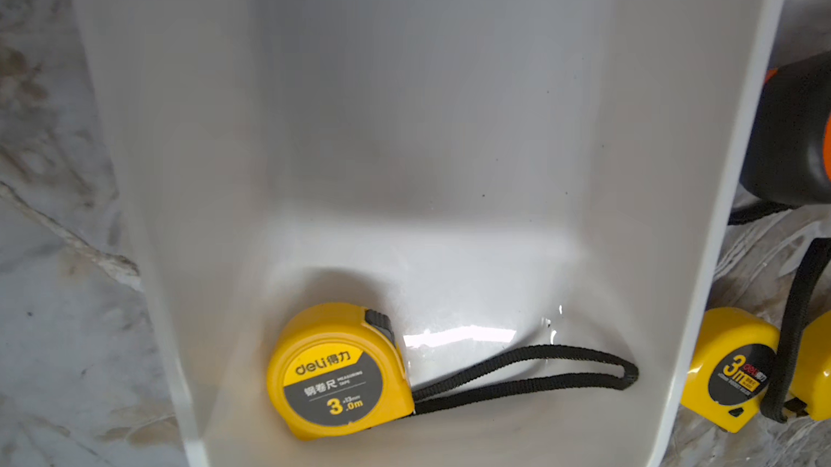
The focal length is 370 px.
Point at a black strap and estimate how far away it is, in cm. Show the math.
Pixel: (571, 380)
Opposite edges: (427, 385), (628, 361)
Apparent span = √((628 - 427)² + (385 - 361)²) = 202 px
True span ≈ 9.2 cm
Distance = focal length · true span / apparent span = 370 · 9.2 / 202 = 16.9 cm
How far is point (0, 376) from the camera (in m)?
0.160
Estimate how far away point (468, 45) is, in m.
0.142
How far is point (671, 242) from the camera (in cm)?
12.2
